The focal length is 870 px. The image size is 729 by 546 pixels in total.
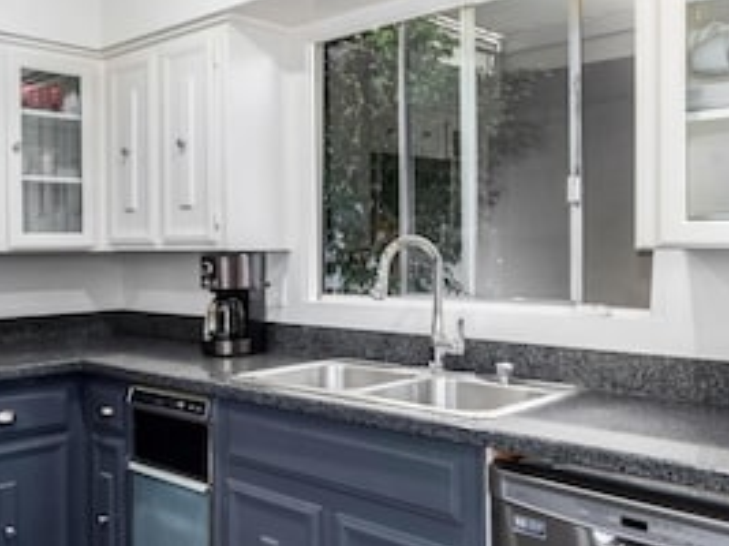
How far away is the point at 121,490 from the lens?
284 centimetres

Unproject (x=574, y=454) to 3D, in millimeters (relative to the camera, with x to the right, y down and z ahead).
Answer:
(387, 342, 1840)

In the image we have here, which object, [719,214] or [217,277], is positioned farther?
[217,277]

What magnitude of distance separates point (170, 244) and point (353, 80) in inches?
36.1

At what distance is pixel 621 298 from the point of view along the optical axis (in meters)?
2.66

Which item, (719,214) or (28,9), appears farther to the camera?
(28,9)

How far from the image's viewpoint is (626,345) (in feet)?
7.95

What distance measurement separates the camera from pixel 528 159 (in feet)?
9.43

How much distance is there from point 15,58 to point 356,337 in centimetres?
165

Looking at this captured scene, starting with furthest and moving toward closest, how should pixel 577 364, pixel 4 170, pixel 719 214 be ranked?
pixel 4 170
pixel 577 364
pixel 719 214

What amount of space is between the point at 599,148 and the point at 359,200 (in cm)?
89

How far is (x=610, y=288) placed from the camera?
2.67 m

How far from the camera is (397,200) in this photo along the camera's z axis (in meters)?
3.12

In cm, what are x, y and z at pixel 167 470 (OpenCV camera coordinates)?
(-62, 61, 269)

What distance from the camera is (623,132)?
266 centimetres

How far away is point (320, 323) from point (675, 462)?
1569 millimetres

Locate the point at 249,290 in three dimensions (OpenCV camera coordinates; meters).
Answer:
(-0.43, 0.06, 3.21)

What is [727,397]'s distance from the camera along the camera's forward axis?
89.5 inches

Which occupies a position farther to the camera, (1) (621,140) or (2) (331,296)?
(2) (331,296)

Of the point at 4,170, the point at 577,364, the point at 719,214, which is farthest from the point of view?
the point at 4,170

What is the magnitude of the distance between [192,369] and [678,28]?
1632 mm

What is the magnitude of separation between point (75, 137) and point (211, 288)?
0.93m

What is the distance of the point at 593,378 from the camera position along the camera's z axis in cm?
247
